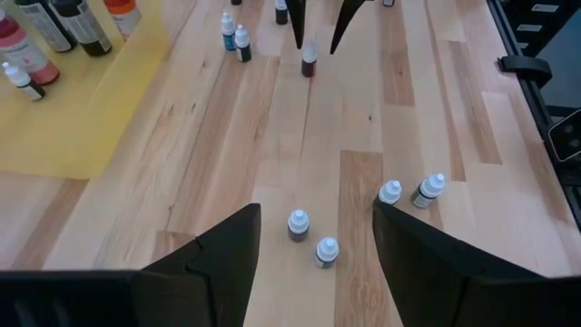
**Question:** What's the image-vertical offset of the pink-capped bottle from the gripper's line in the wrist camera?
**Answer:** up by 6.5 cm

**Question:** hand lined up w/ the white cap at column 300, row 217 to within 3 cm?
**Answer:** no

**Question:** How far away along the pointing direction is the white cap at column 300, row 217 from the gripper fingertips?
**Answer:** 11.8 cm

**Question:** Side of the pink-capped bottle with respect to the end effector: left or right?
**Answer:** left

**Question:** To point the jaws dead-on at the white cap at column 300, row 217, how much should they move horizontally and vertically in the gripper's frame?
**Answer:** left by 0.4 cm / down by 6.7 cm

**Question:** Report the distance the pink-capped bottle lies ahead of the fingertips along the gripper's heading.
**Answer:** 26.3 cm

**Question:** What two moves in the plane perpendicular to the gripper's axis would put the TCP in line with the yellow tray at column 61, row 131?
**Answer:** left by 28.2 cm / down by 2.2 cm

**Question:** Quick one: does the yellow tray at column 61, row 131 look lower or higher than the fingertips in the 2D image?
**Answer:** higher

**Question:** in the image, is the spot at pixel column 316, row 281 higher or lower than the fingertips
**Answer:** lower

